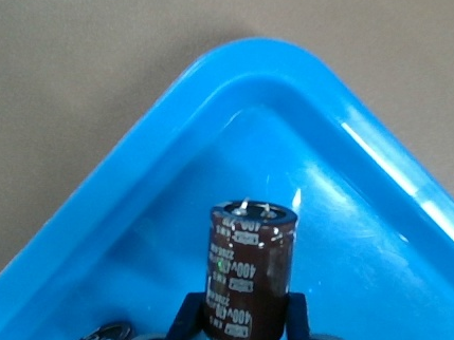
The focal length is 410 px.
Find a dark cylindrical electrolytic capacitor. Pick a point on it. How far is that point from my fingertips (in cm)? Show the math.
Where the fingertips would meet: pixel (244, 331), depth ≈ 16.4 cm
Dark cylindrical electrolytic capacitor: pixel (251, 232), depth ≈ 12.8 cm
Forward = object depth - fingertip depth = 12.8 - 16.4 = -3.6 cm
Right of the fingertips ≈ 0.4 cm
Down from the fingertips ≈ -4.5 cm
Total distance = √(forward² + right² + down²) = √((-3.6)² + 0.4² + (-4.5)²) = 5.8 cm
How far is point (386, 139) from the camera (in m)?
0.15
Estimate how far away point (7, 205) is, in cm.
17.3
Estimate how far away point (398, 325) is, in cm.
20.2
